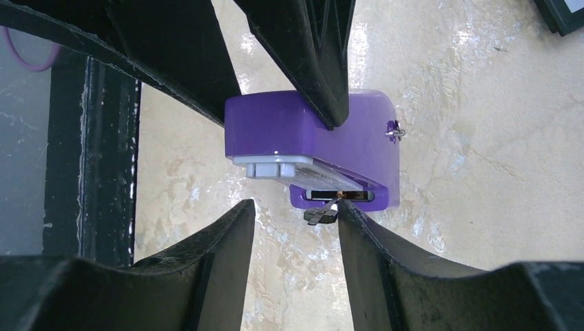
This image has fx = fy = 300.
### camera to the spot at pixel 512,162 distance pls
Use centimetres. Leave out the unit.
28.6

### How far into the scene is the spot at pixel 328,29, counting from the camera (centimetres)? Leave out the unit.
10.2

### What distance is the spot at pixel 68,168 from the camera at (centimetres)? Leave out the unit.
34.6

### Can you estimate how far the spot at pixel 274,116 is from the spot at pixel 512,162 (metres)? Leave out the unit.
0.276

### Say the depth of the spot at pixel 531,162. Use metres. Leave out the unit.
0.283

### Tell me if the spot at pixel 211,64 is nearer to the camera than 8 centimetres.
No.

